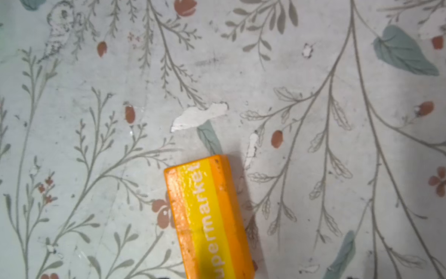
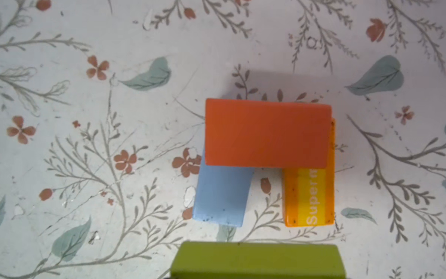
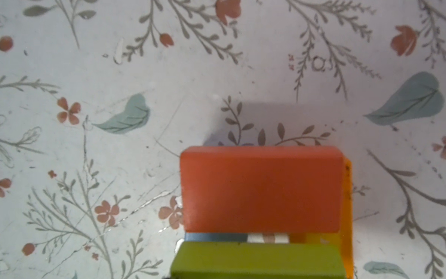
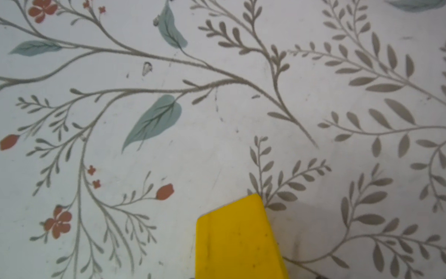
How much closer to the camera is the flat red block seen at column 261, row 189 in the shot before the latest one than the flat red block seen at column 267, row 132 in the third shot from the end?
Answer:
2.6 cm.
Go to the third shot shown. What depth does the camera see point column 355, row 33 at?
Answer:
Approximately 10.4 cm.
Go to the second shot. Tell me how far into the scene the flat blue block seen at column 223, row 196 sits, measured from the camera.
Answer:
Approximately 13.7 cm.
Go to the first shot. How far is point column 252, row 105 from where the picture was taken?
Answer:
Approximately 12.6 cm.
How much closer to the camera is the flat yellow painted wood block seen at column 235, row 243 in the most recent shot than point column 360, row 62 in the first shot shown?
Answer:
2.9 cm.
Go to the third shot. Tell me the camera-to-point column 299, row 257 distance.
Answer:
Approximately 8.4 cm.
